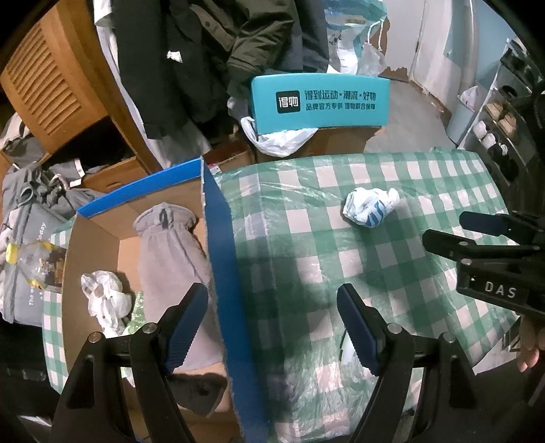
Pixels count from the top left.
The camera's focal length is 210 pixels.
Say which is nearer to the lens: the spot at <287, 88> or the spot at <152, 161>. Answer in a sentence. Between the spot at <287, 88> and the spot at <152, 161>, the one closer to the camera is the spot at <287, 88>.
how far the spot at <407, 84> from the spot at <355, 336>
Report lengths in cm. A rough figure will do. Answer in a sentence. The distance separating the spot at <407, 84> and the spot at <355, 336> is roughly 201 centimeters.
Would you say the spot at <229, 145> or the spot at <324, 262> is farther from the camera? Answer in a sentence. Seen from the camera, of the spot at <229, 145> and the spot at <324, 262> the further one is the spot at <229, 145>.
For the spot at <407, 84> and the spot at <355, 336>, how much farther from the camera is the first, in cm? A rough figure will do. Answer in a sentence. Taking the spot at <355, 336> as the reference, the spot at <407, 84> is farther away by 107 centimeters.
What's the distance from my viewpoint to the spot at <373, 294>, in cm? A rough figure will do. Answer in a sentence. Seen from the camera, the spot at <373, 294> lies at a depth of 24 centimeters.
